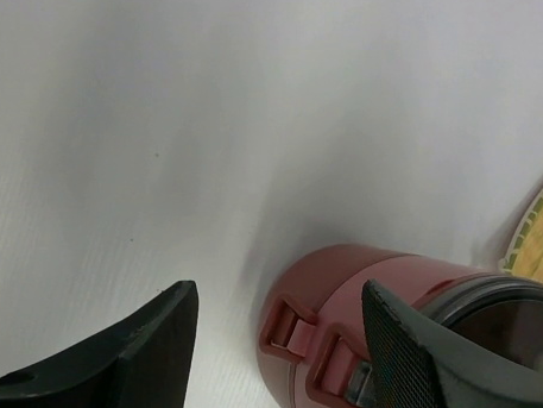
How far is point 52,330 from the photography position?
1.001 feet

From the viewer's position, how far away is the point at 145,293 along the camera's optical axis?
1.064 ft

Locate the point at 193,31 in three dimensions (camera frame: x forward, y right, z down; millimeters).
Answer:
(330, -55, -120)

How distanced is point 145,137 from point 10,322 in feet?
0.495

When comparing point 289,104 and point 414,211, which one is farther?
point 414,211

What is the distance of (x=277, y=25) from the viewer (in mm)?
350

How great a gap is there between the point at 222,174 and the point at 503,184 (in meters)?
0.263

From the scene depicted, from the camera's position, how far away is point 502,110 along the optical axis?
1.383 ft

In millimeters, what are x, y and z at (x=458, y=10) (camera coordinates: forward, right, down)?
(402, 159, -165)

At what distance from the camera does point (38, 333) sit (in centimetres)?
30.2

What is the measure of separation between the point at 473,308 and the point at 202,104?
0.738ft

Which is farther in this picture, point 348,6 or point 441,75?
point 441,75

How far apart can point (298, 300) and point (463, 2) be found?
304 millimetres

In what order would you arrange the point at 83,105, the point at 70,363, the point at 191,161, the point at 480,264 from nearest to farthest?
the point at 70,363, the point at 83,105, the point at 191,161, the point at 480,264

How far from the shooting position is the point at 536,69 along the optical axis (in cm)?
43.3

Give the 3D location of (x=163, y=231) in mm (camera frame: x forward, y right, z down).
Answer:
(327, -76, 20)

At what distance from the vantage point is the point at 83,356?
8.6cm

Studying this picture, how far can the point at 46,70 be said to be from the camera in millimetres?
300

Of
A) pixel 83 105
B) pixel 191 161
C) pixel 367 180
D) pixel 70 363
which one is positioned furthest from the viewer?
pixel 367 180

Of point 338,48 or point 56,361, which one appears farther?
point 338,48

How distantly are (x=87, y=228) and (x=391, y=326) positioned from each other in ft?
0.832

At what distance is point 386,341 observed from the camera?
113mm

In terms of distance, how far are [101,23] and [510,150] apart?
1.173 feet
